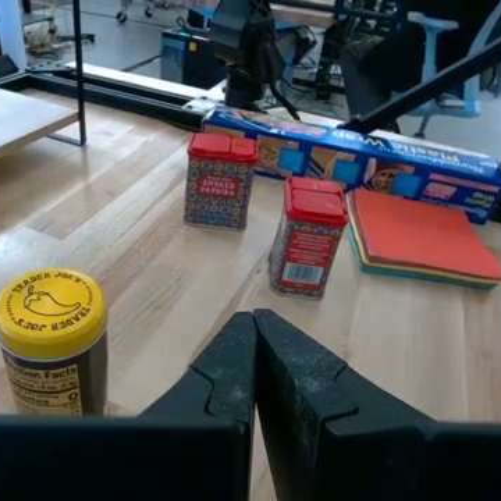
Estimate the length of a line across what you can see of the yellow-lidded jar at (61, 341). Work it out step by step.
Real size ≈ 4.6 cm
Endpoints: (0, 344), (107, 340)
Apparent size = √((107 − 0)² + (344 − 340)²) = 107 px
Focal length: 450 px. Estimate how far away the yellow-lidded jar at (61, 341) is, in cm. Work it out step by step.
Depth = focal length × real size ÷ apparent size = 450 × 4.6 ÷ 107 = 19.3 cm
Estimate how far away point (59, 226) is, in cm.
44.0
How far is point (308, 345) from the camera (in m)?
0.084
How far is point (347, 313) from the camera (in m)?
0.380
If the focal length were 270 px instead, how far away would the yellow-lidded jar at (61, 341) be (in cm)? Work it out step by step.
Depth = focal length × real size ÷ apparent size = 270 × 4.6 ÷ 107 = 11.6 cm
